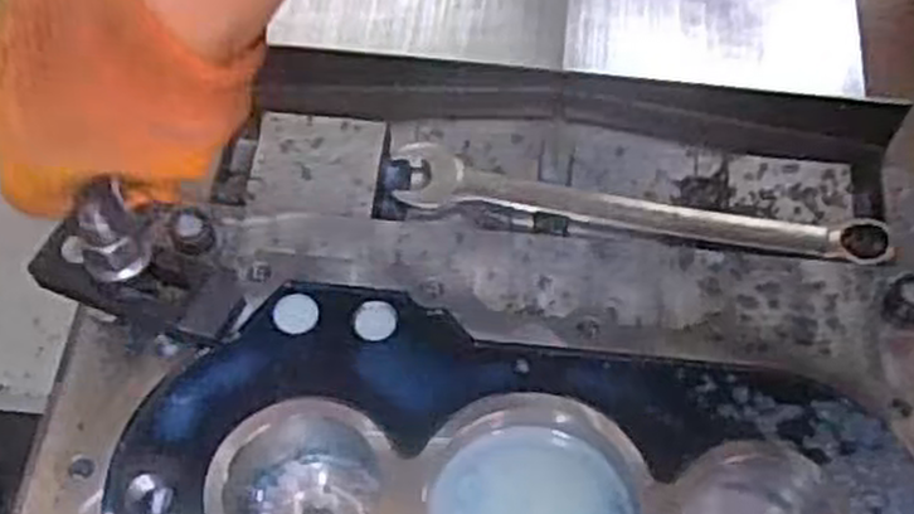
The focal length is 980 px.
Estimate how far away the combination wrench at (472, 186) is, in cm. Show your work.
Edges: (408, 173), (890, 233)
Physical size across the view ≈ 29.7 cm
Apparent size = √((890 - 408)² + (233 - 173)²) = 486 px
Distance from the camera = focal length · physical size / apparent size = 980 · 29.7 / 486 = 59.9 cm
